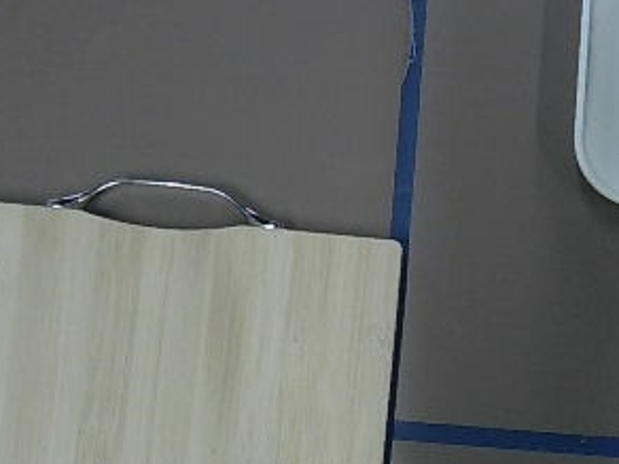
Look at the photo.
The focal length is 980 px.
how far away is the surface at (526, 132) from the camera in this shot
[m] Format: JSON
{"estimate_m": 0.499}

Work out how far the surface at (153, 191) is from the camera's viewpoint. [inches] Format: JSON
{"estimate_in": 20.0}

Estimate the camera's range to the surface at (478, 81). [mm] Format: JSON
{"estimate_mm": 504}

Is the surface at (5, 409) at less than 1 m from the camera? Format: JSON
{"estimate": true}

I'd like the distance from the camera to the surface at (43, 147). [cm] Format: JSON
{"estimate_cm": 51.7}

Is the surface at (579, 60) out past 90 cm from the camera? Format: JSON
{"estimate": false}

